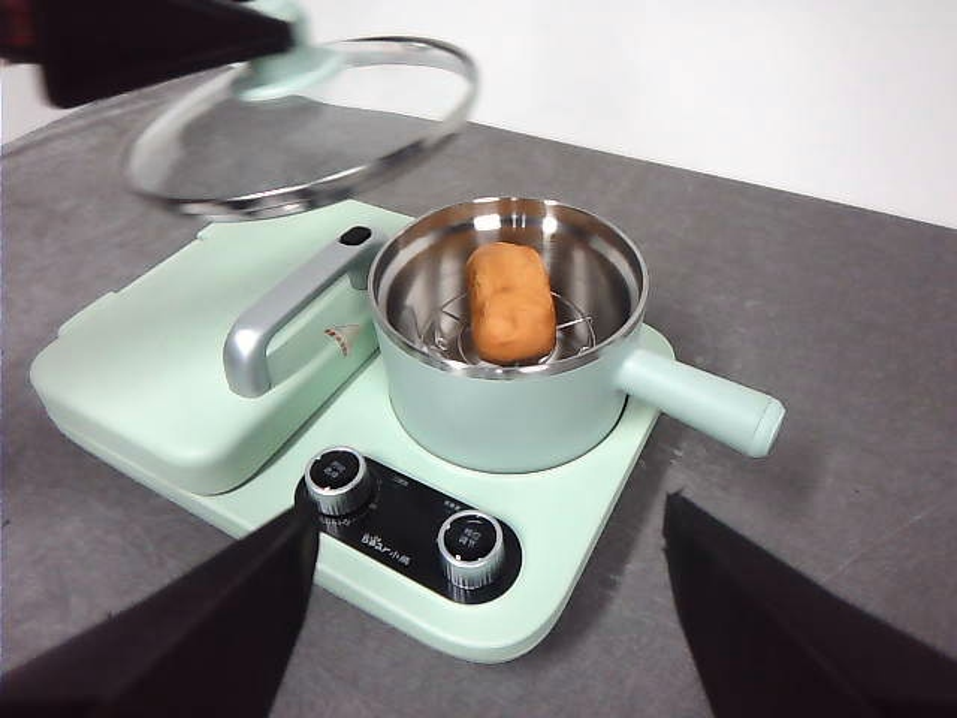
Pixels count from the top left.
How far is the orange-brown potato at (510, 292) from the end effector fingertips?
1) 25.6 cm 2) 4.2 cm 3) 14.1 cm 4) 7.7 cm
1
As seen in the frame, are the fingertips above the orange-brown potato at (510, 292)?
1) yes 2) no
2
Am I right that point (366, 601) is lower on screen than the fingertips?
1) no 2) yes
2
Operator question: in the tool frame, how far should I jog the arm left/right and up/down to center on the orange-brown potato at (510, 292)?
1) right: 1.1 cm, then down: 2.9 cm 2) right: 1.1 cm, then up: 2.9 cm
1
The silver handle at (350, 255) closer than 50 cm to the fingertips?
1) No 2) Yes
2
